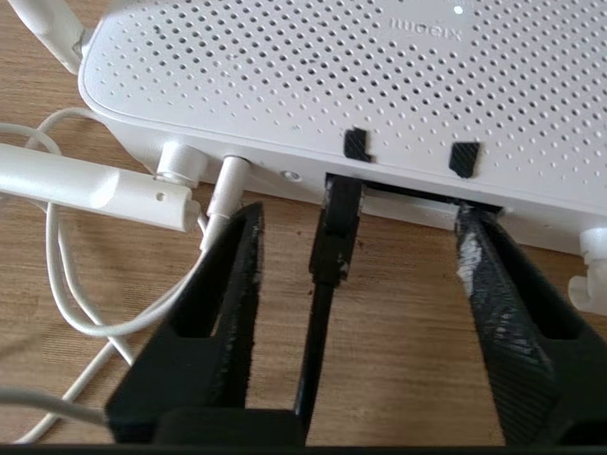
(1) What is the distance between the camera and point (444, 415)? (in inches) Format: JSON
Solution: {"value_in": 5.4}
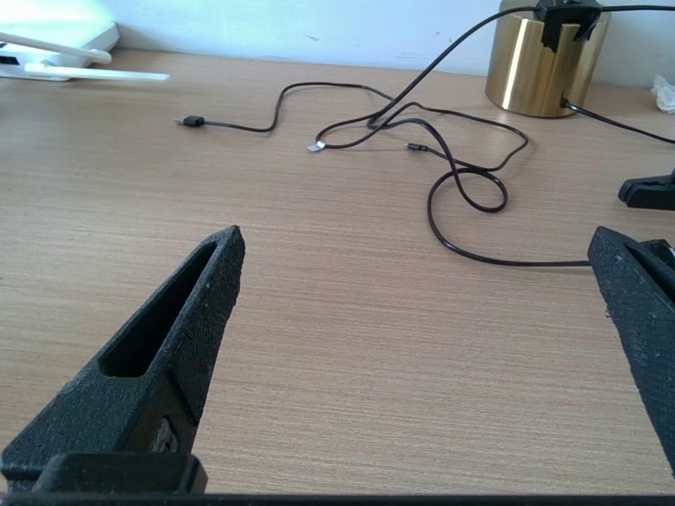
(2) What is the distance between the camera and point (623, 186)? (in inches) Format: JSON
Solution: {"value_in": 15.2}
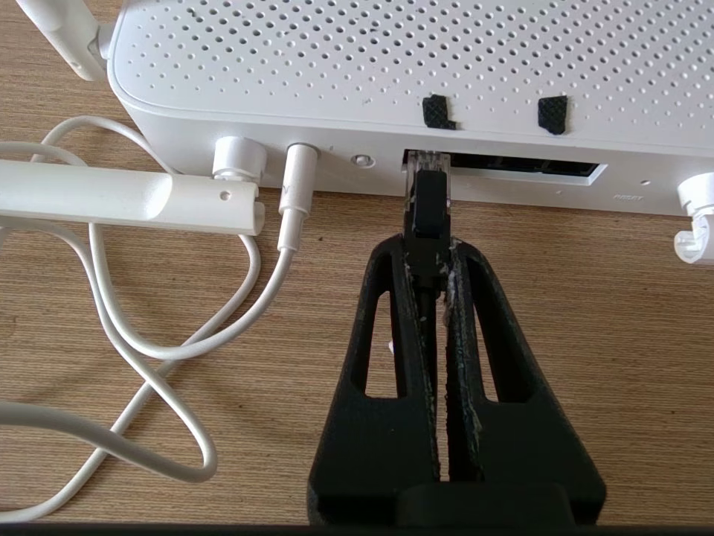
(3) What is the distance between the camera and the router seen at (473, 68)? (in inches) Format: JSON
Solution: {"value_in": 5.0}
